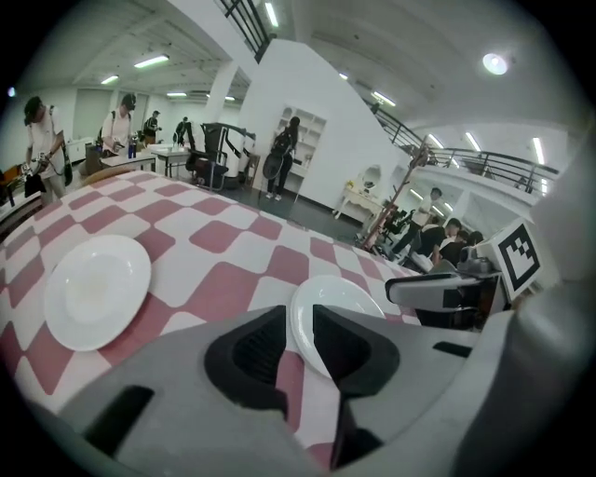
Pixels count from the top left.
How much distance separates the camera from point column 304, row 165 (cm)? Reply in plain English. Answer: In this image, the depth of point column 304, row 165 is roughly 307.4 cm.
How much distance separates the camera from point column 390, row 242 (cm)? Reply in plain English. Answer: In this image, the depth of point column 390, row 242 is roughly 360.3 cm.
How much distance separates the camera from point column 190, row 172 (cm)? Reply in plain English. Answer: In this image, the depth of point column 190, row 172 is roughly 229.0 cm.
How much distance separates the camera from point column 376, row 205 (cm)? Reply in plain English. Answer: In this image, the depth of point column 376, row 205 is roughly 310.6 cm.
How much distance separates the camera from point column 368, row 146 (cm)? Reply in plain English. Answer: In this image, the depth of point column 368, row 146 is roughly 278.8 cm.
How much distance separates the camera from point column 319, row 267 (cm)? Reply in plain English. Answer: In this image, the depth of point column 319, row 267 is roughly 26.0 cm.
